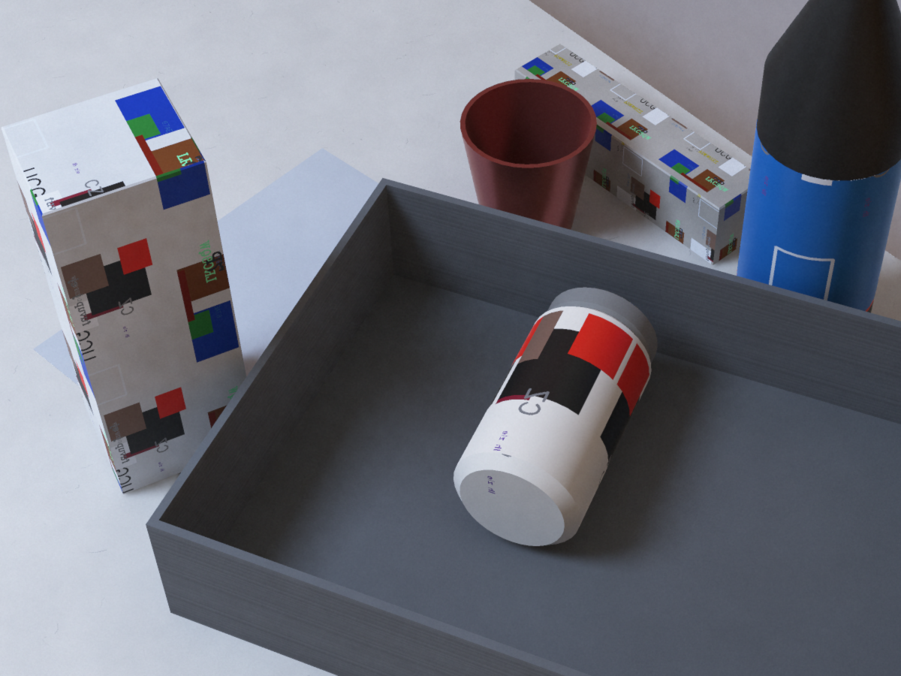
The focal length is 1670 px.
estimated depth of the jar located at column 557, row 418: 82.9 cm
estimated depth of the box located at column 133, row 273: 78.9 cm
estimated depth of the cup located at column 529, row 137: 101.9 cm
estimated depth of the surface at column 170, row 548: 79.4 cm
